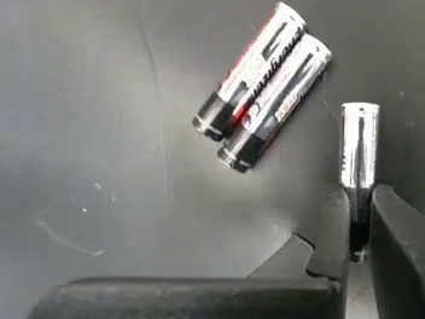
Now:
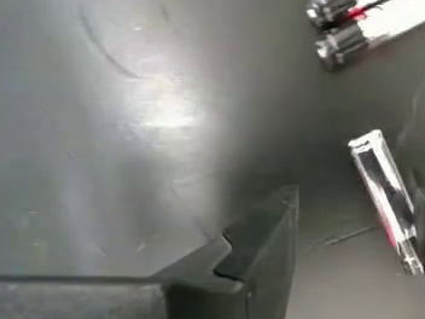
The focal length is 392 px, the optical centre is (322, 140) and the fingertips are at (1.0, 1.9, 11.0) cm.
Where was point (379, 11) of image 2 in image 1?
[258, 107]
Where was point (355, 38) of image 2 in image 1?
[248, 141]
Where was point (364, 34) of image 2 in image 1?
[253, 133]
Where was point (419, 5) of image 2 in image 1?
[291, 81]
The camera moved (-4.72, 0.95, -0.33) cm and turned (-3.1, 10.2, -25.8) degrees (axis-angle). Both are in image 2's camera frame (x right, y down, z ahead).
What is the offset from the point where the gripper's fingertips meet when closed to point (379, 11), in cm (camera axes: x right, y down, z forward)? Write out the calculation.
Match in image 1: (258, 107)
Lens distortion: small
Without the rotation = (258, 107) rotated by (3.1, -10.2, 25.8) degrees = (212, 42)
Disparity in x = 212 - 379 = -167 px
Pixels from centre = 212 - 322 = -110 px
Depth = (focal length * move right - pixels from centre * move ahead) / disparity = (392 * (-4.72) - (-110) * (-0.33)) / (-167) = (-1850.24 - 36.3) / (-167) = -1886.54 / (-167) = 11.3 cm
Right of the camera = (x - centre x) * depth / focal length = (379 - 322) * 11.3 / 392 = 1.6 cm
Down from the camera = (y - centre y) * depth / focal length = (11 - 140) * 11.3 / 392 = -3.7 cm
Offset = (right, down, depth) - fingertips = (1.6, -3.7, 11.3) - (1.0, 1.9, 11.0) = (0.6, -5.6, 0.3) cm
If I closed now, would that point be between the fingertips? no
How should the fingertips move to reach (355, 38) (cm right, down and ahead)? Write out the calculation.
Match in image 1: (248, 141)
Lens distortion: small
Without the rotation = (248, 141) rotated by (3.1, -10.2, 25.8) degrees = (187, 70)
Disparity in x = 187 - 355 = -168 px
Pixels from centre = 187 - 322 = -135 px
Depth = (focal length * move right - pixels from centre * move ahead) / disparity = (392 * (-4.72) - (-135) * (-0.33)) / (-168) = (-1850.24 - 44.55) / (-168) = -1894.79 / (-168) = 11.3 cm
Right of the camera = (x - centre x) * depth / focal length = (355 - 322) * 11.3 / 392 = 1.0 cm
Down from the camera = (y - centre y) * depth / focal length = (38 - 140) * 11.3 / 392 = -2.9 cm
Offset = (right, down, depth) - fingertips = (1.0, -2.9, 11.3) - (1.0, 1.9, 11.0) = (0.0, -4.8, 0.3) cm
If I closed now, would that point be between the fingertips? no
